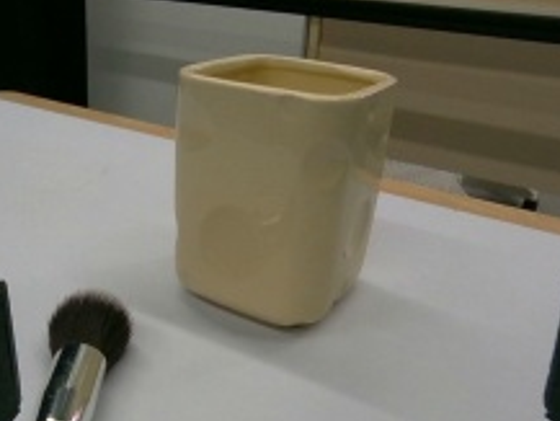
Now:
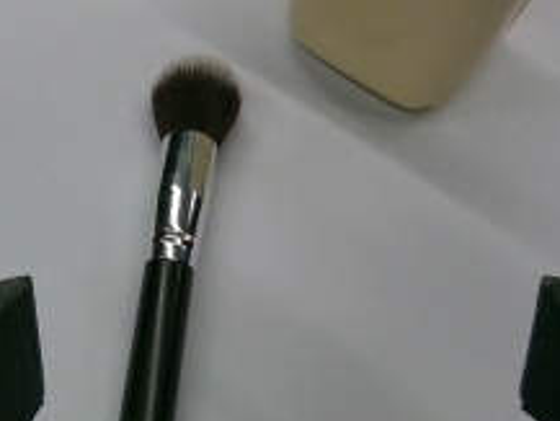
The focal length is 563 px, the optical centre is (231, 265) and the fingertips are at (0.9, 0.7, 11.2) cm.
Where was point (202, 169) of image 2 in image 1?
[90, 376]
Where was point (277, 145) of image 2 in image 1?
[168, 365]
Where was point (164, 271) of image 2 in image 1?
out of view
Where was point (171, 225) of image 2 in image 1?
[53, 417]
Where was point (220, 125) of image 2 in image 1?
[106, 339]
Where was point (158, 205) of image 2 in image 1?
[42, 402]
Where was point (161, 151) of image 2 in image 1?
[51, 363]
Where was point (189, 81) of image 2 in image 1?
[80, 305]
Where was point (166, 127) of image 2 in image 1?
[58, 344]
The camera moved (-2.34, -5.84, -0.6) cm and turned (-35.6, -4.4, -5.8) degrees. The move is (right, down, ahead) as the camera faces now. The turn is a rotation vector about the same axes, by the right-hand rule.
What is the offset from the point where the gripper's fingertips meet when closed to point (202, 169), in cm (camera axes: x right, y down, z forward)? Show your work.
In image 1: (90, 376)
Lens distortion: small
Without the rotation = (90, 376) rotated by (35.6, 4.4, 5.8) degrees = (135, -4)
Disparity in y = -4 - 169 = -173 px
Pixels from centre = -4 - 265 = -269 px
Depth = (focal length * move down - pixels from centre * move ahead) / disparity = (563 * (-5.84) - (-269) * (-0.6)) / (-173) = (-3287.92 - 161.4) / (-173) = -3449.32 / (-173) = 19.9 cm
Right of the camera = (x - centre x) * depth / focal length = (202 - 231) * 19.9 / 563 = -1.0 cm
Down from the camera = (y - centre y) * depth / focal length = (169 - 265) * 19.9 / 563 = -3.4 cm
From the fingertips = (right, down, depth) - fingertips = (-1.0, -3.4, 19.9) - (0.9, 0.7, 11.2) = (-1.9, -4.1, 8.7) cm
Between the fingers? no
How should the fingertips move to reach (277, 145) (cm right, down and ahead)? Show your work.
In image 1: (168, 365)
Lens distortion: small
Without the rotation = (168, 365) rotated by (35.6, 4.4, 5.8) degrees = (218, -8)
Disparity in y = -8 - 145 = -153 px
Pixels from centre = -8 - 265 = -273 px
Depth = (focal length * move down - pixels from centre * move ahead) / disparity = (563 * (-5.84) - (-273) * (-0.6)) / (-153) = (-3287.92 - 163.8) / (-153) = -3451.72 / (-153) = 22.6 cm
Right of the camera = (x - centre x) * depth / focal length = (277 - 231) * 22.6 / 563 = 1.8 cm
Down from the camera = (y - centre y) * depth / focal length = (145 - 265) * 22.6 / 563 = -4.8 cm
From the fingertips = (right, down, depth) - fingertips = (1.8, -4.8, 22.6) - (0.9, 0.7, 11.2) = (0.9, -5.5, 11.4) cm
Between the fingers? no
